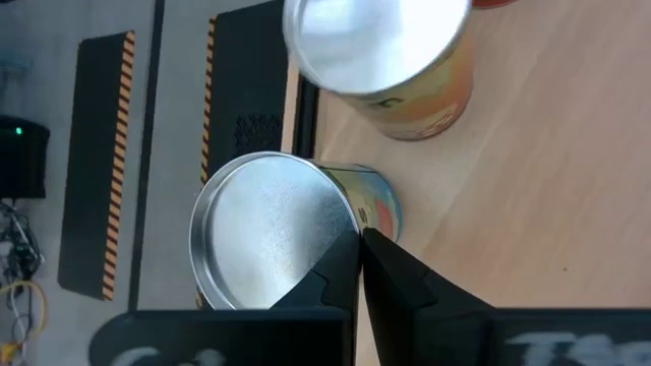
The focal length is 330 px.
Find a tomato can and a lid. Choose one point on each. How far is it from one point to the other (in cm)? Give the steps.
Tomato can: at (380, 51), depth ≈ 11.3 cm
Lid: at (362, 42), depth ≈ 11.6 cm
Difference across the image ≈ 0.8 cm
Depth difference = 11.6 − 11.3 = 0.3 cm
Total distance = √(difference across the image² + depth difference²) = √(0.8² + 0.3²) = 0.9 cm
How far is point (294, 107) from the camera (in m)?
0.233
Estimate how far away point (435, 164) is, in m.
0.198
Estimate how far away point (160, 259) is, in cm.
167.4
